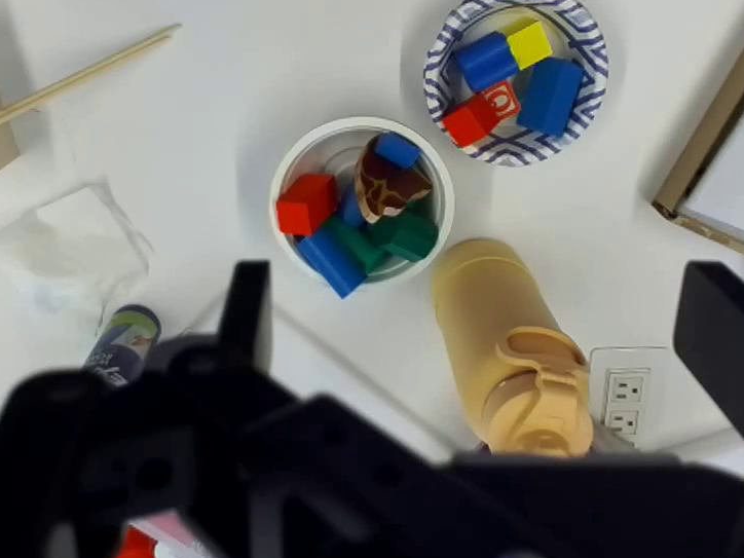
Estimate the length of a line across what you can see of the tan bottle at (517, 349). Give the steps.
True span: about 8.6 cm
Edge pixels: (451, 369), (566, 335)
Span in pixels = sqrt((566 - 451)^2 + (369 - 335)^2) = 120 px
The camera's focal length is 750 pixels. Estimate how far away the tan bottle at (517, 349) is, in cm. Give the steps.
Distance from the camera = focal length * true span / span in pixels = 750 * 8.6 / 120 = 53.8 cm
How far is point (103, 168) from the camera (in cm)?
66.4
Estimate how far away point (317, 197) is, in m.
0.615
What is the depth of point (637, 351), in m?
0.737
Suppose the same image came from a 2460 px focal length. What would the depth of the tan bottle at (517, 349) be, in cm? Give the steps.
Distance from the camera = focal length * true span / span in pixels = 2460 * 8.6 / 120 = 176.3 cm
